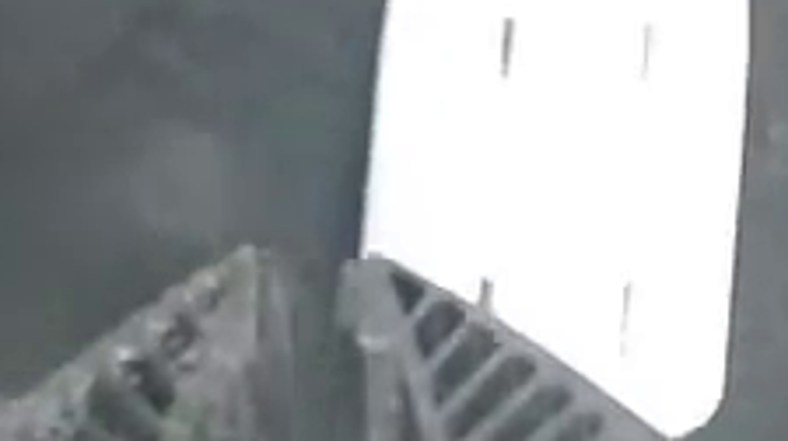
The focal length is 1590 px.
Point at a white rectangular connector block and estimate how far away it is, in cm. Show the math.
Pixel: (565, 15)
Edges: (378, 85), (745, 113)
Size in the image = sqrt((745 - 378)**2 + (113 - 85)**2) = 368 px
True size ~ 3.5 cm
Depth = focal length * true size / size in the image = 1590 * 3.5 / 368 = 15.1 cm
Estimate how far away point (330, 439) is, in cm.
14.5
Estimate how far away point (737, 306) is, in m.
0.152
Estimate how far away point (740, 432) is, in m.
0.152
